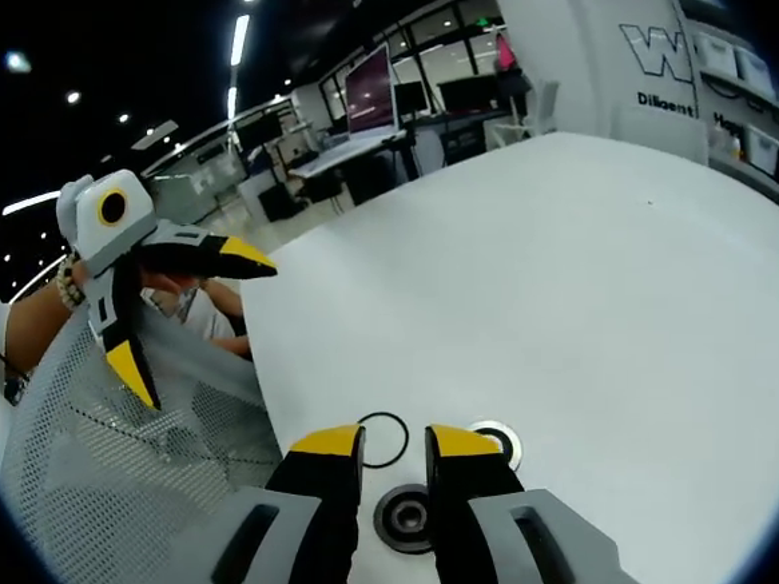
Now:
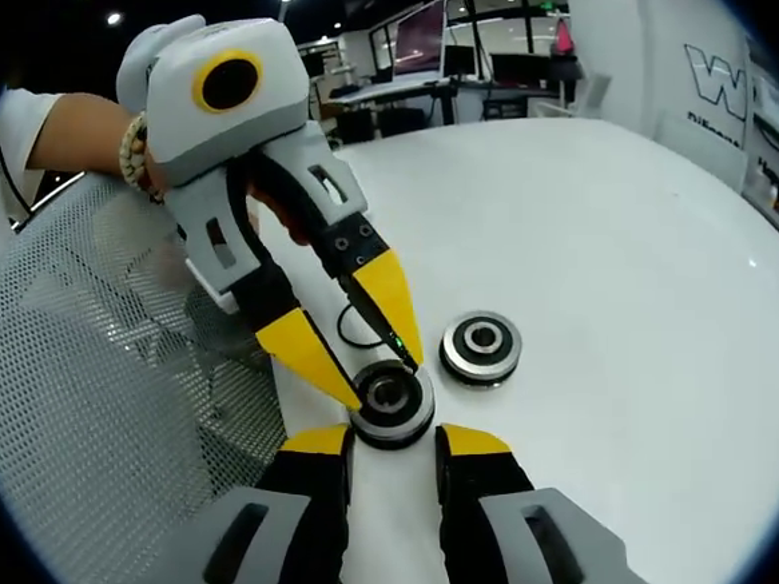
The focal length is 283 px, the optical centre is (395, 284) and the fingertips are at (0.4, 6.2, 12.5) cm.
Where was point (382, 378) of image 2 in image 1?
[404, 504]
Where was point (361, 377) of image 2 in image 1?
[384, 502]
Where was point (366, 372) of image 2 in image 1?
[389, 496]
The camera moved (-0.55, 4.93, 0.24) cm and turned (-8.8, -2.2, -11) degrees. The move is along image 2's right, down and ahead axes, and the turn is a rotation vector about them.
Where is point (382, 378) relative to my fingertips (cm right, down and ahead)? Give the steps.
In image 1: (404, 504)
Lens distortion: too large to triangulate
Depth by eye: about 13.2 cm
Right of the camera = (x - centre x) * depth / focal length = (382 - 395) * 13.2 / 283 = -0.6 cm
Down from the camera = (y - centre y) * depth / focal length = (378 - 284) * 13.2 / 283 = 4.4 cm
From the fingertips = (right, down, depth) - fingertips = (-0.6, 4.4, 13.2) - (0.4, 6.2, 12.5) = (-1.0, -1.8, 0.7) cm
Between the fingers? maybe
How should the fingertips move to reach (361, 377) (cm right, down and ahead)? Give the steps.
In image 1: (384, 502)
Lens distortion: too large to triangulate
Depth by eye: about 13.5 cm
Right of the camera: about -1.7 cm
Down from the camera: about 4.6 cm
From the fingertips = (right, down, depth) - fingertips = (-1.7, 4.6, 13.5) - (0.4, 6.2, 12.5) = (-2.1, -1.6, 1.0) cm
Between the fingers? maybe
